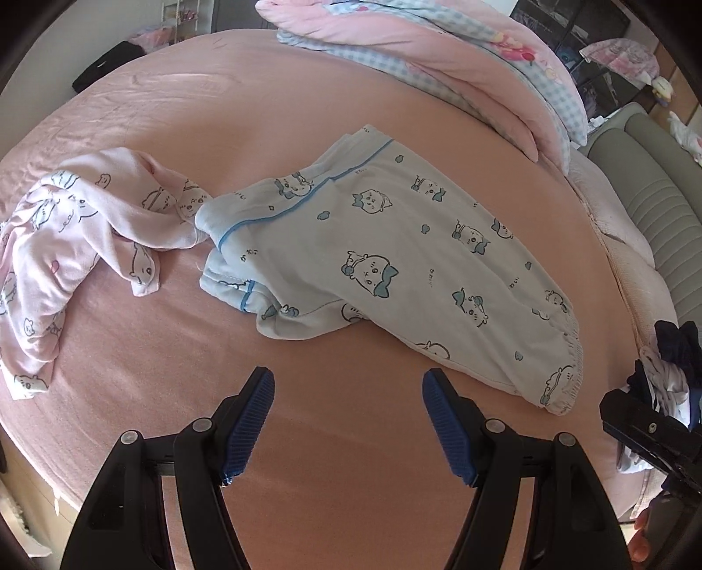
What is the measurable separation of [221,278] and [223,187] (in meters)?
0.118

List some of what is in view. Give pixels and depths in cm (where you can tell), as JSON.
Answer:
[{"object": "pink bed sheet", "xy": [351, 126], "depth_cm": 32.8}, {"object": "blue printed pajama shorts", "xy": [395, 263]}]

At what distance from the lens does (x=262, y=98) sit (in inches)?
12.76

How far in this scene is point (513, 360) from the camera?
0.198 meters

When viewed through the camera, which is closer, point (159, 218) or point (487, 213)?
point (159, 218)

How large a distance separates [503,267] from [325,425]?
23.0 centimetres

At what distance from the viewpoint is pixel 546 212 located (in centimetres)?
38.9

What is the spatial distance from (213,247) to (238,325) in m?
0.061

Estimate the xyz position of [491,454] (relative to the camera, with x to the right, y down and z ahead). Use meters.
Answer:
(0.043, 0.045, 0.063)

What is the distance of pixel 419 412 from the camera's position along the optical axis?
6.63 inches

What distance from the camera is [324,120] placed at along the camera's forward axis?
321 millimetres

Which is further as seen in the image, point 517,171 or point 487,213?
point 517,171

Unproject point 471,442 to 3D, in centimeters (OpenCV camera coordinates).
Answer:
(3.8, 4.3, 6.8)

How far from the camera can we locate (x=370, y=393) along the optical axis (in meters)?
0.167

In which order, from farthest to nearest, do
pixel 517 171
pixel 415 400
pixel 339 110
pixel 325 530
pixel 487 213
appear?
pixel 517 171, pixel 339 110, pixel 487 213, pixel 415 400, pixel 325 530

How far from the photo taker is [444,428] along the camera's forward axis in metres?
0.087

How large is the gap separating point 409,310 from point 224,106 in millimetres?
387

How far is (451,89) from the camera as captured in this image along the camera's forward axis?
19.34 inches
